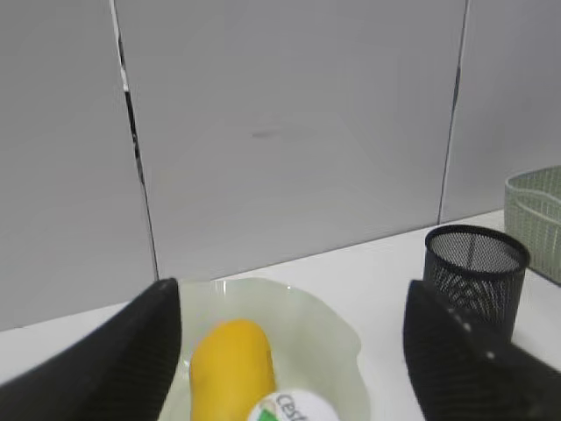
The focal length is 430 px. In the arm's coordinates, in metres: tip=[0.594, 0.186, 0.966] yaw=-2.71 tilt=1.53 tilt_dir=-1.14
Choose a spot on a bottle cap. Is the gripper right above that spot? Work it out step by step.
Bottle cap: pixel (294, 409)
Where the gripper would land: (287, 415)
Error right in the image ≈ 0.003 m
Error up in the image ≈ 0.003 m
Image right, in the arm's axes = (cos(yaw), sin(yaw)) = (cos(-2.71), sin(-2.71)) = (-0.908, -0.418)
Image up, in the arm's axes = (-sin(yaw), cos(yaw)) = (0.418, -0.908)
Move = error right × image right + error up × image up = 0.003 × (-0.908, -0.418) + 0.003 × (0.418, -0.908) = (-0.001, -0.004) m
Target = tip + move = (0.594, 0.186) + (-0.001, -0.004) = (0.593, 0.182) m
Distance to move = √((-0.001)² + (-0.004)²) = 0.004 m
Lined up (within 0.02 m)? 0.004 < 0.02, so yes
